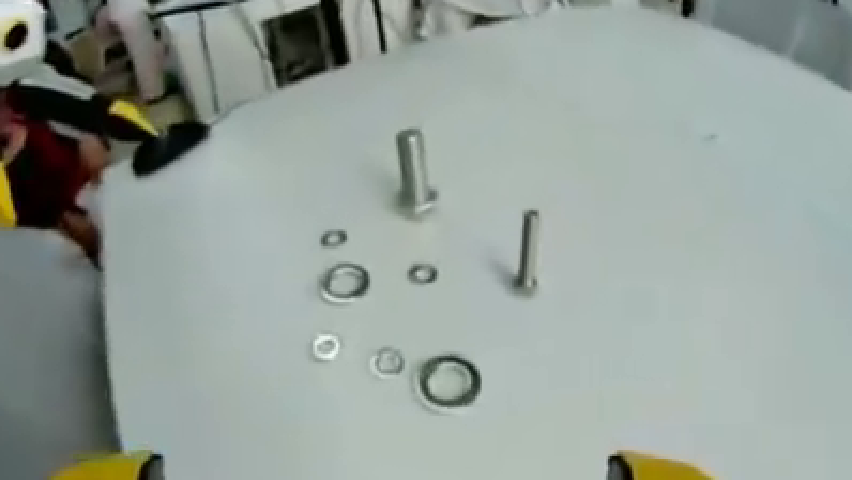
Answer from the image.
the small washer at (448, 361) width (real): 0.033 meters
